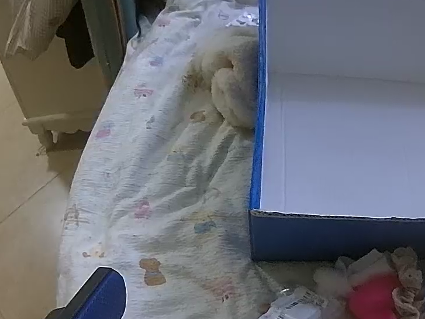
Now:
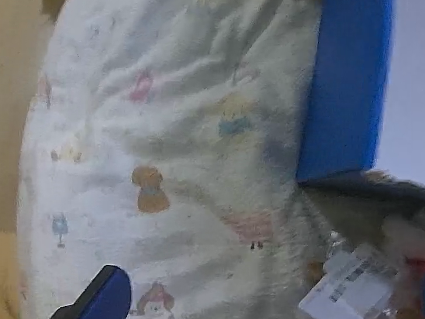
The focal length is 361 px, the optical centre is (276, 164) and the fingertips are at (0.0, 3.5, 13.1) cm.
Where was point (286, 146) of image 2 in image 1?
[241, 236]
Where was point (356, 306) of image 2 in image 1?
out of view
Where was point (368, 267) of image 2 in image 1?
[302, 301]
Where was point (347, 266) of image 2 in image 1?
[287, 301]
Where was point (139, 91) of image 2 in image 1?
[141, 211]
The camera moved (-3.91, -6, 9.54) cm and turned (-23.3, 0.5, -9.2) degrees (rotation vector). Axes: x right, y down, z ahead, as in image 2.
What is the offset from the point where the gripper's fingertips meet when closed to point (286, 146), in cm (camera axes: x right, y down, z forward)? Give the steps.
Match in image 1: (241, 236)
Lens distortion: small
Corrected for the turn = (241, 236) rotated by (23.3, -0.5, 9.2) degrees = (238, 81)
Shift in y = 81 - 146 = -65 px
Pixels from centre = 81 - 164 = -83 px
Depth = (focal length · move down - pixels from centre · move ahead) / shift = (361 · (-6) - (-83) · 9.54) / (-65) = (-2166 - (-791.82)) / (-65) = -1374.18 / (-65) = 21.1 cm
Right of the camera = (x - centre x) · depth / focal length = (286 - 276) · 21.1 / 361 = 0.6 cm
Down from the camera = (y - centre y) · depth / focal length = (146 - 164) · 21.1 / 361 = -1.1 cm
From the fingertips = (right, down, depth) - fingertips = (0.6, -1.1, 21.1) - (0.0, 3.5, 13.1) = (0.6, -4.6, 8.0) cm
Between the fingers? no
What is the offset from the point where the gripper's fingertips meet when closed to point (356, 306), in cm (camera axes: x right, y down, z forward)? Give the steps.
Match in image 1: out of view, so can't triangulate
Depth by eye ≈ 16.5 cm
Right of the camera ≈ 4.0 cm
Down from the camera ≈ 7.0 cm
From the fingertips = (right, down, depth) - fingertips = (4.0, 7.0, 16.5) - (0.0, 3.5, 13.1) = (4.0, 3.5, 3.4) cm
Between the fingers? no
